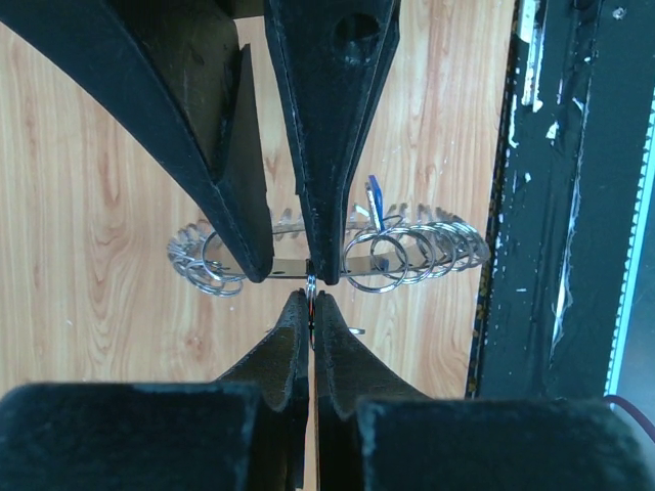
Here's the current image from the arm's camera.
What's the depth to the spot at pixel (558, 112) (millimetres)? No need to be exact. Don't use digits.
Three hundred ninety-three millimetres.
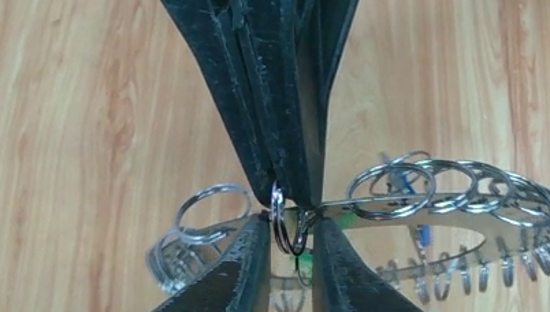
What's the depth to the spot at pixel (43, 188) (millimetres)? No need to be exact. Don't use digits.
Four hundred eighty-two millimetres.
